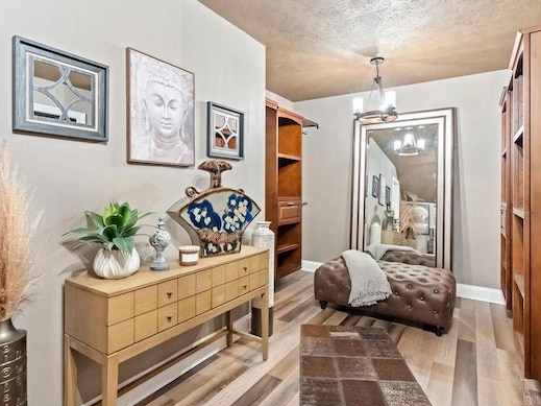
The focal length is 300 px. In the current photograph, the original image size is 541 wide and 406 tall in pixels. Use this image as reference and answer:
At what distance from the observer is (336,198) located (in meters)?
4.39

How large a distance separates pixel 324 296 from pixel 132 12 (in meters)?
2.75

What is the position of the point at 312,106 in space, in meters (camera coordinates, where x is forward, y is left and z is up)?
(4.58, -0.64, 1.45)

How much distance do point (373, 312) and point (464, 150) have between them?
2192 mm

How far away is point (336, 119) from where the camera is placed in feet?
14.3

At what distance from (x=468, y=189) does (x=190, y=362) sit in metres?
3.45

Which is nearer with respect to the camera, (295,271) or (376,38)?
(376,38)

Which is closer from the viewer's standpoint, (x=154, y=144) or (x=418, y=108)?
(x=154, y=144)

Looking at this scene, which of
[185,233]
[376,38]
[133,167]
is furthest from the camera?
[376,38]

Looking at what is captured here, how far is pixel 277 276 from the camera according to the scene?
12.2 ft

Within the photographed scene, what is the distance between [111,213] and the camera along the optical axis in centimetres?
144

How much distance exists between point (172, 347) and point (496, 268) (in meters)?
3.50

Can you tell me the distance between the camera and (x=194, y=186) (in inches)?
85.6

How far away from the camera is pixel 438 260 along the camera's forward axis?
349cm

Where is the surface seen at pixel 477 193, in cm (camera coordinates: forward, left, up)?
(346, -242, 11)

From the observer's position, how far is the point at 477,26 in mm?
2416

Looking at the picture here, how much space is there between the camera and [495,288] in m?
3.37

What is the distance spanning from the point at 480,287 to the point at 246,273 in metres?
2.99

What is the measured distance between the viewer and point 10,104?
1328 mm

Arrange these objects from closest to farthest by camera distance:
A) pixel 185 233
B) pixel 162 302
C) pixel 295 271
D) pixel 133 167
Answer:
1. pixel 162 302
2. pixel 133 167
3. pixel 185 233
4. pixel 295 271

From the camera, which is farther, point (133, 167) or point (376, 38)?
point (376, 38)

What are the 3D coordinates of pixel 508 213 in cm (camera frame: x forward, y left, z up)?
(265, -213, -9)

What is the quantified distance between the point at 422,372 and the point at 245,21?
9.44 ft
